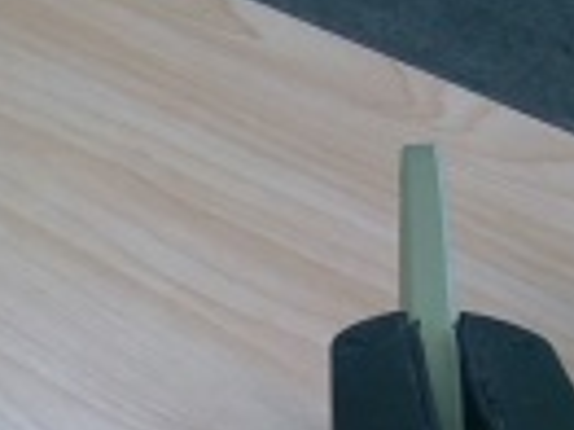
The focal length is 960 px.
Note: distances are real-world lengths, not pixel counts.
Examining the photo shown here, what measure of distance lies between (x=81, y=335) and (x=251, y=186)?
0.080m

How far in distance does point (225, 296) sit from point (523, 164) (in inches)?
4.60

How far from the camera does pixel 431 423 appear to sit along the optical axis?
0.082m

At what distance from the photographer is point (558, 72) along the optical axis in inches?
47.39

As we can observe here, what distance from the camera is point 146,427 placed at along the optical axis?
0.283 metres

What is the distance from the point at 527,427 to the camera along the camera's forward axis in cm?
8.0

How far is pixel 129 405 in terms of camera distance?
0.288 m

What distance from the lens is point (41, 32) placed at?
0.399 m

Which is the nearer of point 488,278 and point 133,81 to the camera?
point 488,278

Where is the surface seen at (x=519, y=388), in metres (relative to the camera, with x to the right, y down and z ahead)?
(0.022, 0.016, 0.088)

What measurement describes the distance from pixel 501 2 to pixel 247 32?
0.975 metres

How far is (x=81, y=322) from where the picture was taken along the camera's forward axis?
1.013ft

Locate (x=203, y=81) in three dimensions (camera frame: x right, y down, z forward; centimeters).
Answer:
(-3.1, -5.0, 37.6)

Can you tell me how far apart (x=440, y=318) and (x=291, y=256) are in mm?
211

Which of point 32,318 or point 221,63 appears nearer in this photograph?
point 32,318

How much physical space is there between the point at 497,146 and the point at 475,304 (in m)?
0.070

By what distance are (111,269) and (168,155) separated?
5.2cm

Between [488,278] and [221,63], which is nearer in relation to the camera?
[488,278]

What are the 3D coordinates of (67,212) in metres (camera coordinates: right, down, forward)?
(-0.075, 0.000, 0.338)

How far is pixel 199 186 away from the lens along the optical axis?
34.2 cm

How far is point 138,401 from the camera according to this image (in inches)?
11.40
